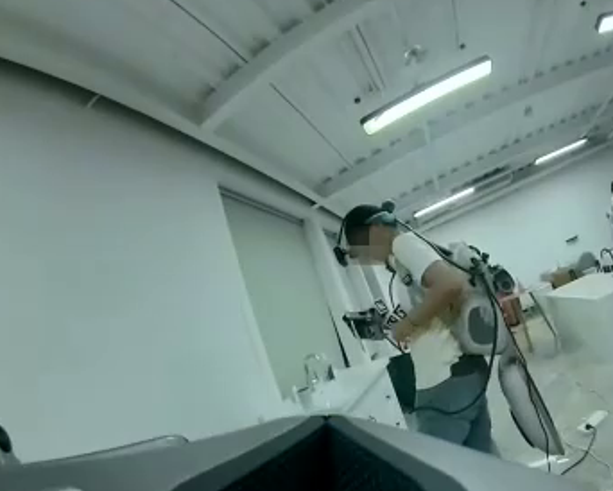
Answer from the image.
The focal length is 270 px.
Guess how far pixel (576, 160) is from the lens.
327 centimetres
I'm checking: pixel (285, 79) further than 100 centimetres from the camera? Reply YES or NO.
YES
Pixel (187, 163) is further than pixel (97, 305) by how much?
86 centimetres
